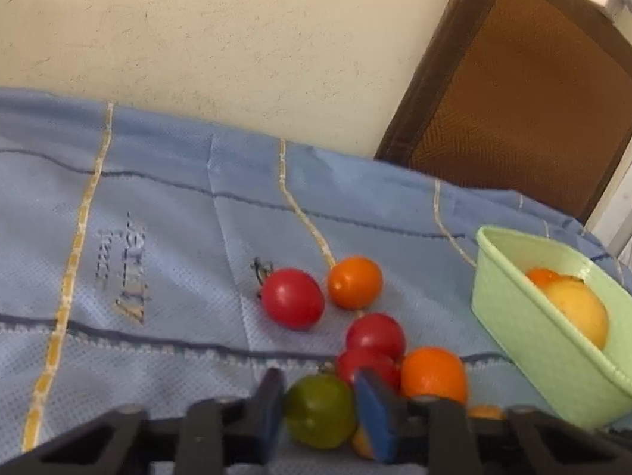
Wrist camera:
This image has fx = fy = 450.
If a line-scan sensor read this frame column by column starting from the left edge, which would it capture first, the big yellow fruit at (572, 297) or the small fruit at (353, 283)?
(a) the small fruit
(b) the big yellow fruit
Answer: (a)
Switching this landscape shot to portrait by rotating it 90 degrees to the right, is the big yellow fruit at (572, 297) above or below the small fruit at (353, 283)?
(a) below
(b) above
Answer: (a)
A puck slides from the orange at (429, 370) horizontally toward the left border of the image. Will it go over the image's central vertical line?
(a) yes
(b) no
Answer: (a)
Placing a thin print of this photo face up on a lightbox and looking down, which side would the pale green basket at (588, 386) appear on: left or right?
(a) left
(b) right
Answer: (b)
